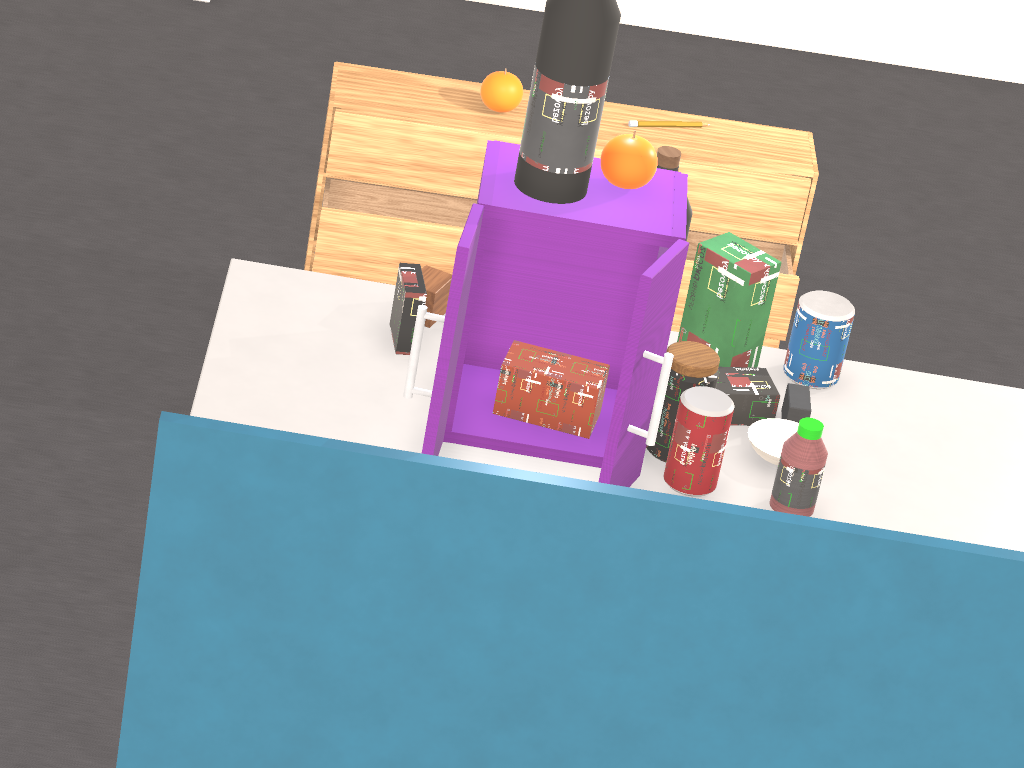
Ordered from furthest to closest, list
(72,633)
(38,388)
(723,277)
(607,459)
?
(38,388)
(72,633)
(723,277)
(607,459)

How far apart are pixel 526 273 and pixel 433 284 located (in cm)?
19.8

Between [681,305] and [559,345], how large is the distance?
4.286 ft

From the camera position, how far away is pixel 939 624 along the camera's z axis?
3.72m

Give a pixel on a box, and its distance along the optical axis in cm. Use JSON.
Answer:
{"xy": [730, 299], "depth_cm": 420.2}

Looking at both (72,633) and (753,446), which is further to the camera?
(72,633)

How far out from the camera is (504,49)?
724.2 centimetres

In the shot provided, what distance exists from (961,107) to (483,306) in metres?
3.42

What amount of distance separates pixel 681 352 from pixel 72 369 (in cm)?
201.8

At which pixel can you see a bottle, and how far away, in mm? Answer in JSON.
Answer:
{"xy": [800, 470], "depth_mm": 3997}

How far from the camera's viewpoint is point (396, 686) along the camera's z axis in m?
3.80

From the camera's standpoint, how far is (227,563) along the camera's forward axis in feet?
12.22

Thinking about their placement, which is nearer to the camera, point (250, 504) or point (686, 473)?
point (250, 504)

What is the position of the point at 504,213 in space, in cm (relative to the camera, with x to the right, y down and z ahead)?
(-0.9, -20.0, 389.4)

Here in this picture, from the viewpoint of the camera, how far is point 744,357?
4250mm

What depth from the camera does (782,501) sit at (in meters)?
4.03

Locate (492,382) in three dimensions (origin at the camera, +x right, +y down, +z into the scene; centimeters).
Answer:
(-2.4, -0.2, 416.5)

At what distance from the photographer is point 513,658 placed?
3.77 meters

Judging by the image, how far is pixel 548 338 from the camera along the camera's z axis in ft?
13.67
